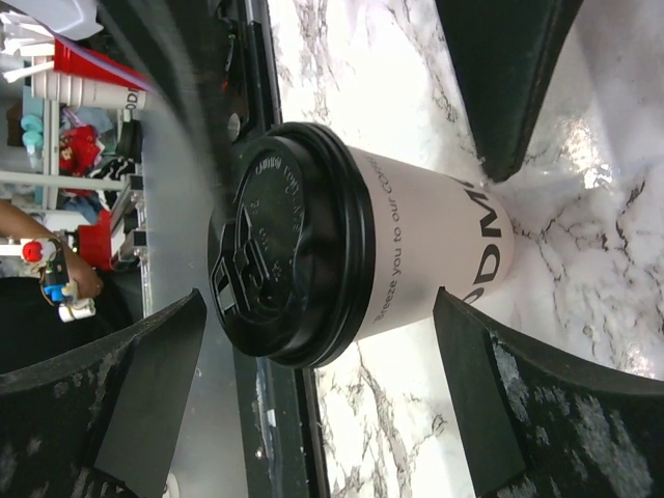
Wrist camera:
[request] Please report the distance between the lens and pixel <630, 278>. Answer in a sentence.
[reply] Seen from the camera, pixel <630, 278> lies at a depth of 0.156 metres.
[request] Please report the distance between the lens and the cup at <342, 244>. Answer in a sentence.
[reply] Seen from the camera, the cup at <342, 244> lies at a depth of 0.120 metres.
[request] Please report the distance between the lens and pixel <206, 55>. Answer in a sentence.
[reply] Seen from the camera, pixel <206, 55> lies at a depth of 0.082 metres.
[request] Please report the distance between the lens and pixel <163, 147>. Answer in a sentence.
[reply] Seen from the camera, pixel <163, 147> lies at a depth of 0.691 metres.
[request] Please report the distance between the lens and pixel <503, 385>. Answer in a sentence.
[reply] Seen from the camera, pixel <503, 385> lies at a depth of 0.090 metres.
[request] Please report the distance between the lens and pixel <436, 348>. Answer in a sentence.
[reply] Seen from the camera, pixel <436, 348> lies at a depth of 0.233 metres.
